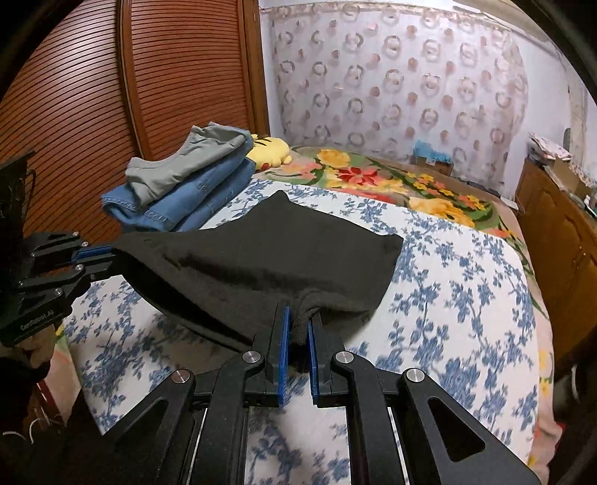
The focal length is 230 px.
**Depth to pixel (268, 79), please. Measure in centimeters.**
I'd say 172.8 centimeters.

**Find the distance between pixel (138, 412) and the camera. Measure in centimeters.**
It's roughly 4.7 centimeters from the lens.

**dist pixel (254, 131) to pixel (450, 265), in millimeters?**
Just about 1268 millimeters.

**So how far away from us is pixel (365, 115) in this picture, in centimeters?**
Its depth is about 162.1 centimeters.

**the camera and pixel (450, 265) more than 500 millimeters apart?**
no

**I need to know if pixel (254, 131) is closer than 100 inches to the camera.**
yes

